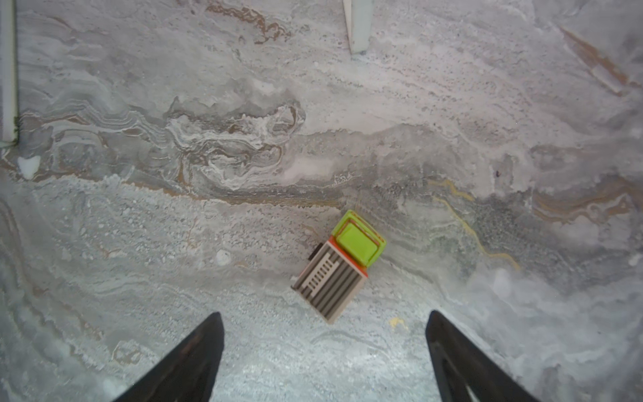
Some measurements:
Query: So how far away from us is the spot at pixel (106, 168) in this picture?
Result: 172 mm
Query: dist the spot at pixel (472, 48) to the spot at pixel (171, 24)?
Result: 220 mm
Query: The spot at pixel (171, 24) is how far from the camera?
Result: 175 mm
